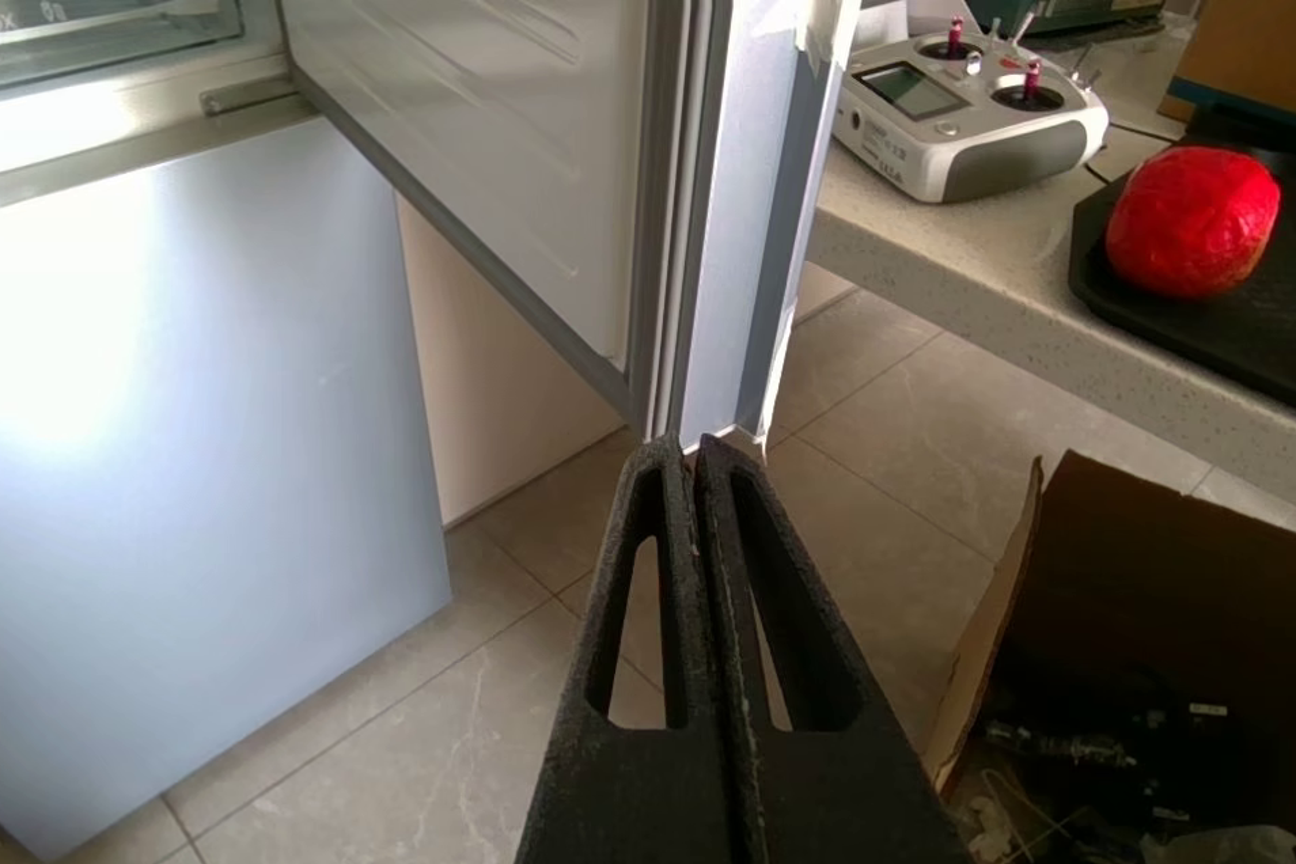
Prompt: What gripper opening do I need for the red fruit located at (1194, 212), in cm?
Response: About 7.8 centimetres

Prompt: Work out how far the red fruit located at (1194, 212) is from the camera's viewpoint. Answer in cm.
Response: About 46.3 centimetres

